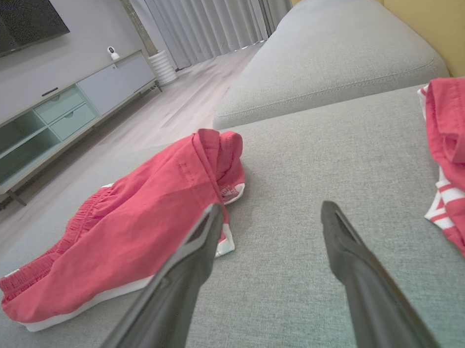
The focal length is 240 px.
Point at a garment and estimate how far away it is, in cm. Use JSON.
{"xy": [126, 230], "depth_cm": 20.5}
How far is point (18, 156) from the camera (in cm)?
166.1
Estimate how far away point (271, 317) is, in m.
0.16
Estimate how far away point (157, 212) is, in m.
0.20
